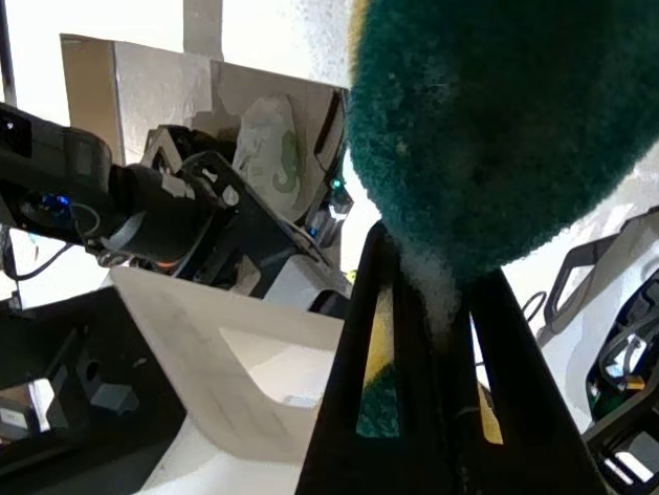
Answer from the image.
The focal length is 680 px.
Point x=240, y=373 is it farther from camera than point x=114, y=4?
no
Point x=241, y=489 is it farther from camera than point x=41, y=170?
no
Point x=137, y=106 is it farther from camera than point x=206, y=117?
yes
Can you estimate how far point x=618, y=374 is from point x=241, y=489? (Unit: centimetres) Answer in a sentence.
The direct distance between point x=241, y=489 and point x=618, y=374 works out to 90.5 cm.
For this image, determine the depth of point x=618, y=374. (Unit: centimetres) Answer in a sentence.
In camera coordinates, point x=618, y=374 has a depth of 102.6 cm.
